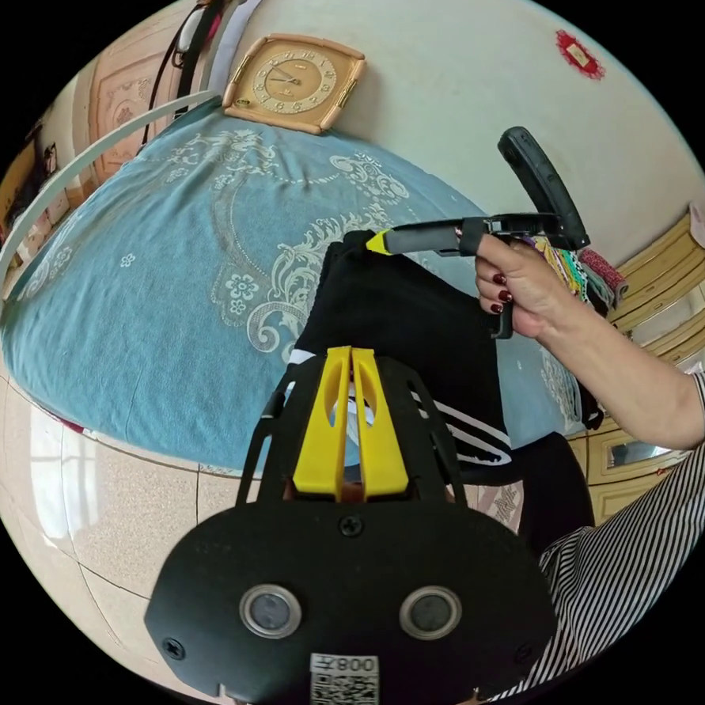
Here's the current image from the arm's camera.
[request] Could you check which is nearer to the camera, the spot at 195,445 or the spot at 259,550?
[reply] The nearer one is the spot at 259,550.
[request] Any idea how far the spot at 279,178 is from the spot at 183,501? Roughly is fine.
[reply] Straight line: 1169 mm.
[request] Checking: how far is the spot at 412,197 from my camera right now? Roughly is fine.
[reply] Somewhere near 669 mm.
